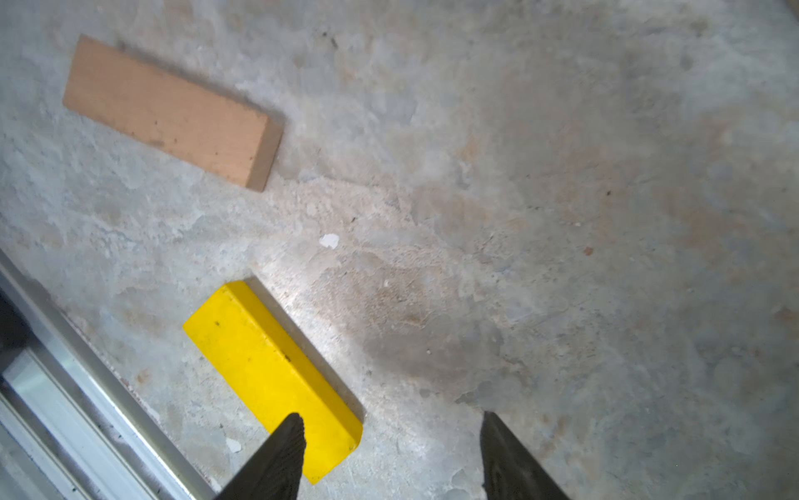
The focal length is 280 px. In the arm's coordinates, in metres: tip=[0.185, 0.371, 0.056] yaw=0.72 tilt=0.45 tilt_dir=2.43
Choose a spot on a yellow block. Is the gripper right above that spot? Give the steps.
Yellow block: at (234, 330)
Spot straight below the gripper: (394, 374)
Error right in the picture ≈ -0.071 m
Error up in the picture ≈ 0.022 m
Picture right, in the arm's axes = (cos(yaw), sin(yaw)) = (cos(0.72), sin(0.72)) = (0.752, 0.659)
Picture up, in the arm's axes = (-sin(yaw), cos(yaw)) = (-0.659, 0.752)
Move = error right · picture right + error up · picture up = -0.071 · (0.752, 0.659) + 0.022 · (-0.659, 0.752) = (-0.068, -0.030) m
New position = tip + move = (0.185, 0.371) + (-0.068, -0.030) = (0.117, 0.341) m
Length of the move = √((-0.068)² + (-0.030)²) = 0.074 m
Lined up (within 0.02 m)? 0.074 ≥ 0.02, so no
